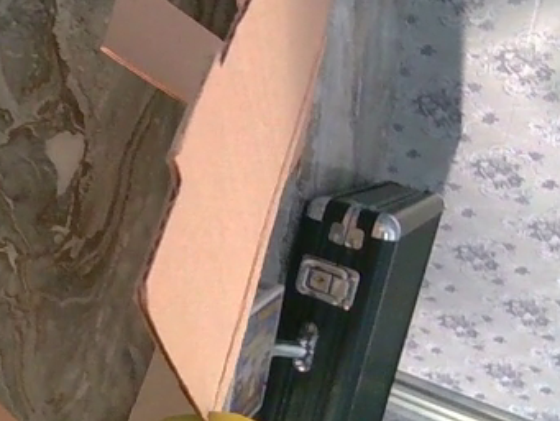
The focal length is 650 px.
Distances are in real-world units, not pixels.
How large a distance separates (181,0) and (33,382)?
15.5cm

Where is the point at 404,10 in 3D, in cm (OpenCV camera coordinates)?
(10.2, -16.6, 55.4)

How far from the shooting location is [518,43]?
57.8cm

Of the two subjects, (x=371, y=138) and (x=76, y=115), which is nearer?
(x=76, y=115)

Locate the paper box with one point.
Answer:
[238,191]

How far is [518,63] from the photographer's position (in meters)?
0.589

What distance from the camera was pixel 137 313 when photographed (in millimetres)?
284

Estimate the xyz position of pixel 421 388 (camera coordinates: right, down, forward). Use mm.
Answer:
(187, 240, 902)

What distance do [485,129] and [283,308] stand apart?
29.9cm

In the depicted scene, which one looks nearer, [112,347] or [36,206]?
[36,206]

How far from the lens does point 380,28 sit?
505 millimetres

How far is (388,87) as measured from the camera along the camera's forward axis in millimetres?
577

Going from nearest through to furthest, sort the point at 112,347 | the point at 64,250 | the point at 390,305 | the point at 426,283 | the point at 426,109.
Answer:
the point at 64,250 → the point at 112,347 → the point at 390,305 → the point at 426,109 → the point at 426,283

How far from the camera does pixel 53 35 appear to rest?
0.618 ft

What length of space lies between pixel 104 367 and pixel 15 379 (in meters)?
0.057

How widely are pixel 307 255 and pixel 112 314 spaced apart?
0.666ft

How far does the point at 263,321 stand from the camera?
0.387 meters

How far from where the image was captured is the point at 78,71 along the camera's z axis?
0.203 m
